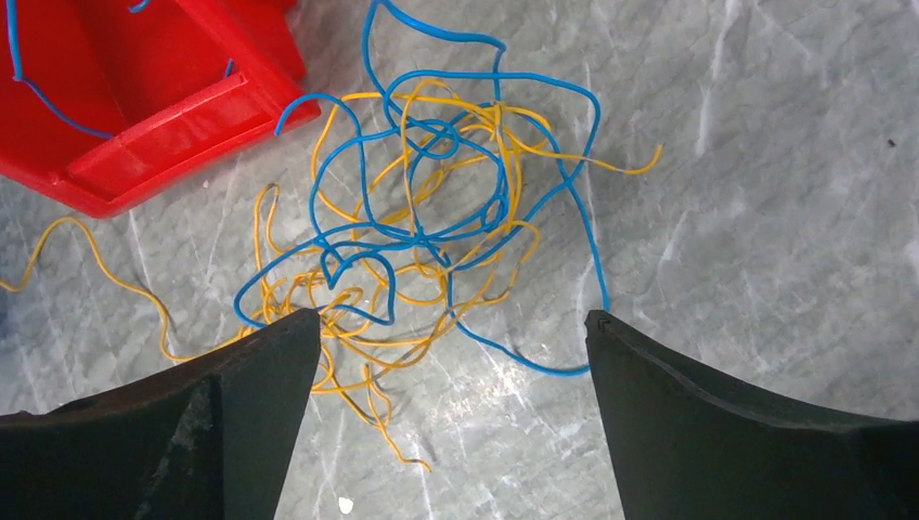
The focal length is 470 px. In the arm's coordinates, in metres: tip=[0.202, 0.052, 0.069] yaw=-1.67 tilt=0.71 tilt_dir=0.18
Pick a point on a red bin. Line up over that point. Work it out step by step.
Red bin: at (126, 67)
Going straight down, the gripper lands at: (488, 272)
Offset right in the picture ≈ -0.175 m
Offset up in the picture ≈ 0.093 m
Picture right, in the arm's axes = (cos(yaw), sin(yaw)) = (cos(-1.67), sin(-1.67)) = (-0.099, -0.995)
Picture up, in the arm's axes = (-sin(yaw), cos(yaw)) = (0.995, -0.099)
Move = offset right · picture right + offset up · picture up = -0.175 · (-0.099, -0.995) + 0.093 · (0.995, -0.099) = (0.110, 0.165) m
Target = tip + move = (0.202, 0.052) + (0.110, 0.165) = (0.312, 0.217) m
Length of the move = √(0.110² + 0.165²) = 0.198 m
Lined up to begin with (within 0.02 m)? 0.198 ≥ 0.02, so no
